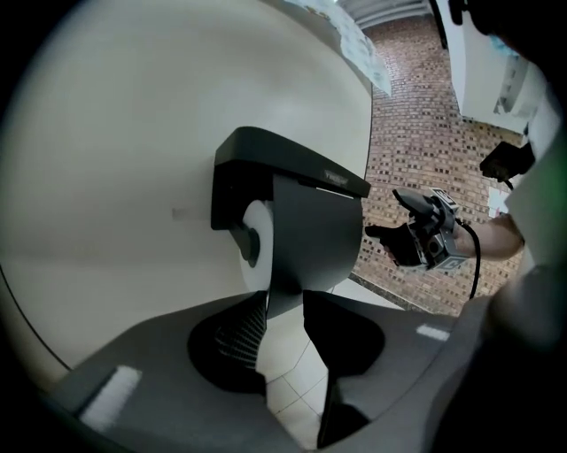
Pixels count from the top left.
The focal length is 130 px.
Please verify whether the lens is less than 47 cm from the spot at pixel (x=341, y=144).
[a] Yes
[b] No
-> [a] Yes
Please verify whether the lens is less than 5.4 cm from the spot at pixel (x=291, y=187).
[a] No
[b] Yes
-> [a] No
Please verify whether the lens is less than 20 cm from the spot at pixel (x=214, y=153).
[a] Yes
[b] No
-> [a] Yes
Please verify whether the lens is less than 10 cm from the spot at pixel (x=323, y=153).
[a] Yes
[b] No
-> [b] No
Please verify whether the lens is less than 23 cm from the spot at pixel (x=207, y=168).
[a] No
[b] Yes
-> [b] Yes
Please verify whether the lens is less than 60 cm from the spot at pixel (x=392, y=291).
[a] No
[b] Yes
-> [a] No
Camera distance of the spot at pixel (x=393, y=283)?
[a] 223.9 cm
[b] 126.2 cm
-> [b] 126.2 cm
